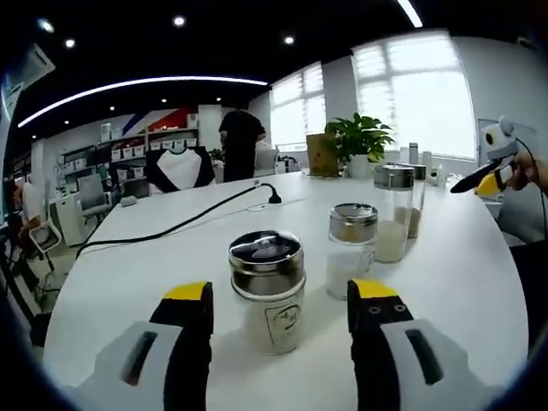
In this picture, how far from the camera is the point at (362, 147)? The point at (362, 147) sits about 34.7 in away.
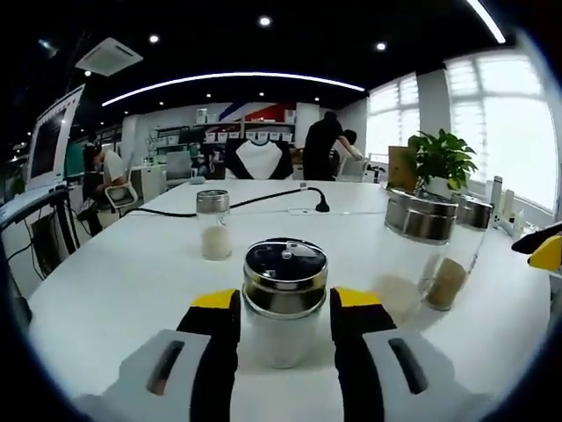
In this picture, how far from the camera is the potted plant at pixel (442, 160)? The potted plant at pixel (442, 160) sits about 22.7 in away.
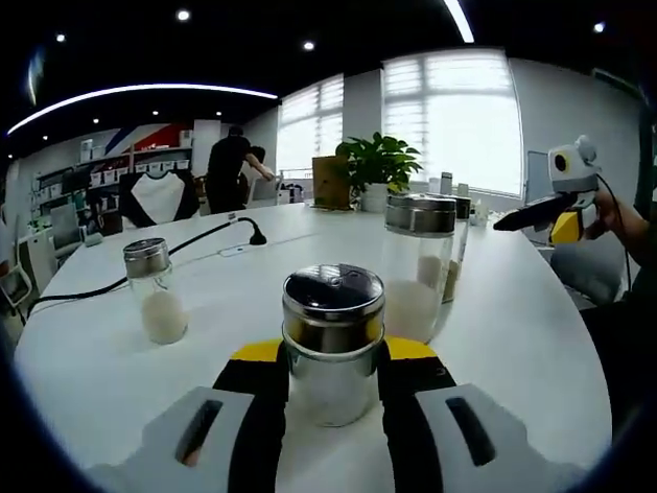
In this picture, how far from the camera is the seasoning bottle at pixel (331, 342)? The seasoning bottle at pixel (331, 342) sits about 3.0 in away.
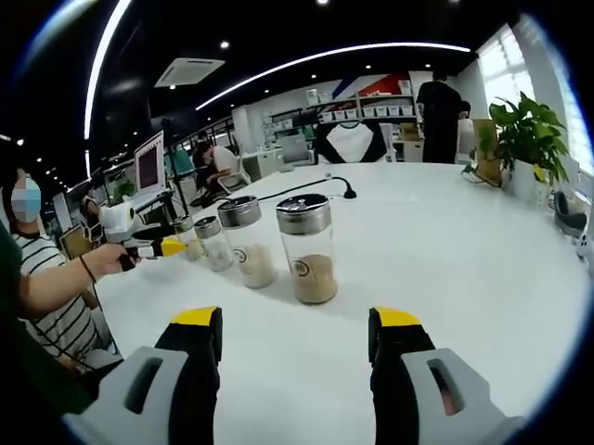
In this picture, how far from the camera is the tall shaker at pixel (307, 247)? The tall shaker at pixel (307, 247) sits about 7.3 in away.
